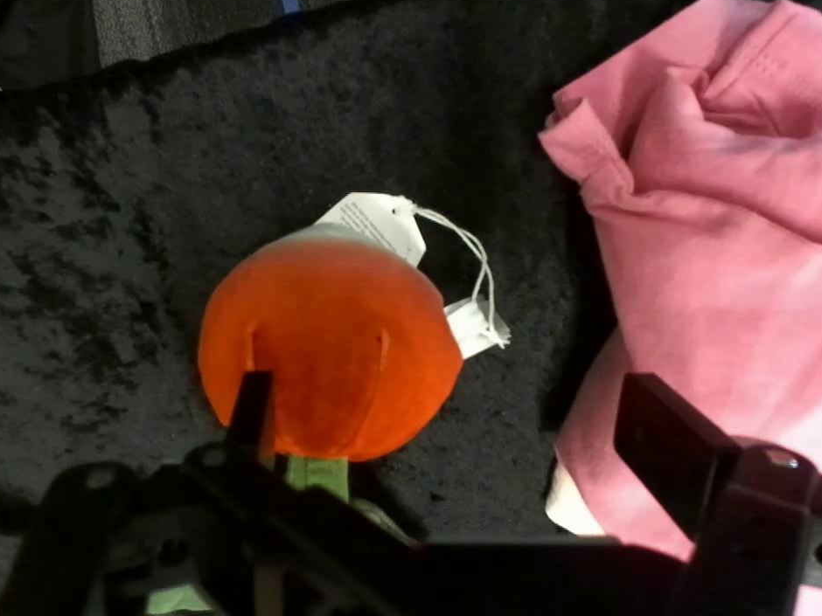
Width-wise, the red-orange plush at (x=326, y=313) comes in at 8 centimeters.
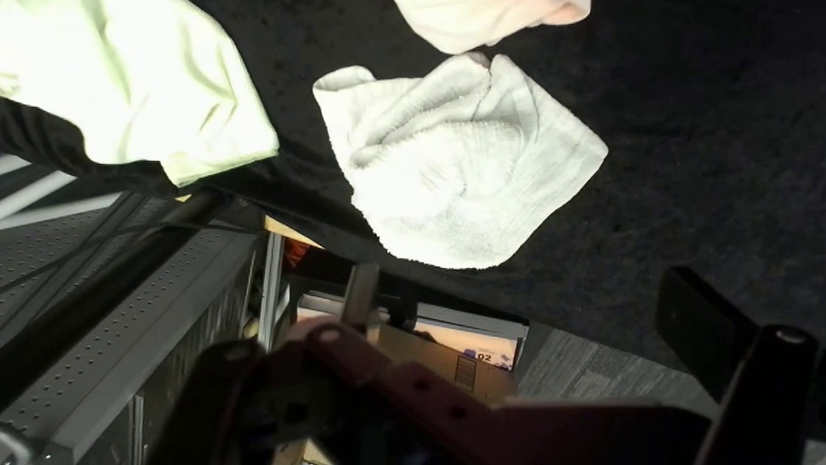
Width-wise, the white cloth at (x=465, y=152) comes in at 17 centimeters.
